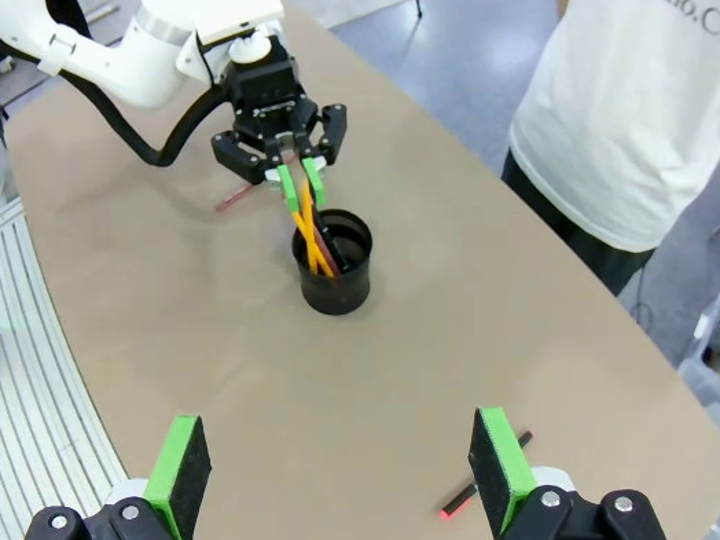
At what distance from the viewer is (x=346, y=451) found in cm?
50.5

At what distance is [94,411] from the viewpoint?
0.64 meters

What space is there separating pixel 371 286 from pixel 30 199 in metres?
0.55

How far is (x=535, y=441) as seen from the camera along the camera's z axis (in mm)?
507

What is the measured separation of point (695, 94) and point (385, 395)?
20.41 inches

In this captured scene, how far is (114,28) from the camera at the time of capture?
2.35 meters

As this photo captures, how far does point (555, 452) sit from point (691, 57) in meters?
0.48

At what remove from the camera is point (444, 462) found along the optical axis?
19.67 inches

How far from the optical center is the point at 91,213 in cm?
65.0

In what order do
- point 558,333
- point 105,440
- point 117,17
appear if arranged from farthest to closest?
1. point 117,17
2. point 105,440
3. point 558,333

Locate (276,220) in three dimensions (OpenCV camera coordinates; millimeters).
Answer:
(-108, -65, 641)

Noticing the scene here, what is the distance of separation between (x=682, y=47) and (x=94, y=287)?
0.80 meters

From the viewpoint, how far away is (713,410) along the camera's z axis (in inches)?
52.40

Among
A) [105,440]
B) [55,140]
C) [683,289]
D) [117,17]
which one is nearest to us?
[105,440]

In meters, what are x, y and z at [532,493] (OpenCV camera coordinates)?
(0.037, 0.047, 0.094)

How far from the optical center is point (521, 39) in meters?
2.34

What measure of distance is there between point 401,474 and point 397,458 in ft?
0.06

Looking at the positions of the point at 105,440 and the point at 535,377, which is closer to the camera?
the point at 535,377

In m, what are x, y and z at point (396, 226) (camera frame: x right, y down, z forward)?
(0.047, -0.056, 0.636)

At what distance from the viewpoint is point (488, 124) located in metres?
2.02

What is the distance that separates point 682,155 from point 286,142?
50.5cm

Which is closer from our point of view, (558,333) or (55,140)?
(558,333)

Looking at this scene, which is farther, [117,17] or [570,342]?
[117,17]
